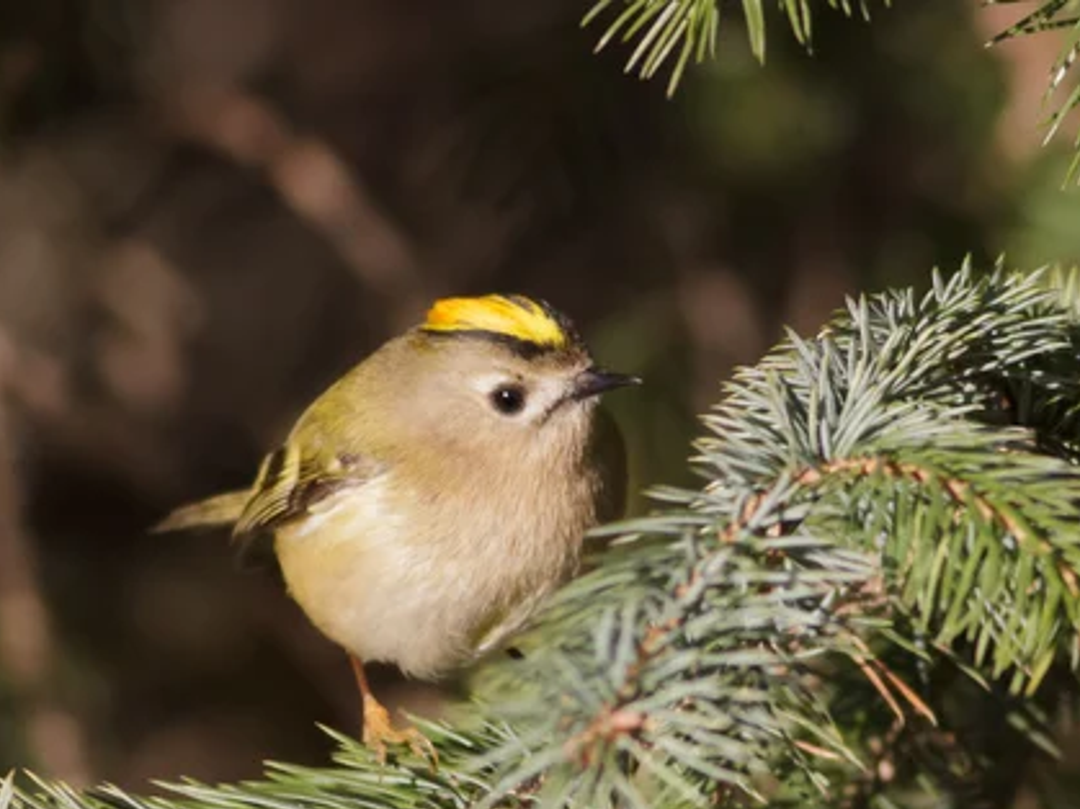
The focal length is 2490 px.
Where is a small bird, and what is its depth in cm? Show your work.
Location: (436, 490)
Endpoints: (313, 619), (576, 336)
Size in pixels = sqrt((576 - 313)^2 + (619 - 336)^2) = 386 px
Physical size ≈ 5.7 cm
Depth = focal length * physical size / size in pixels = 2490 * 5.7 / 386 = 36.8 cm
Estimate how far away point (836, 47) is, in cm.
43.4
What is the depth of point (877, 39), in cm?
43.5
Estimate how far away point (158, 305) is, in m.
0.52
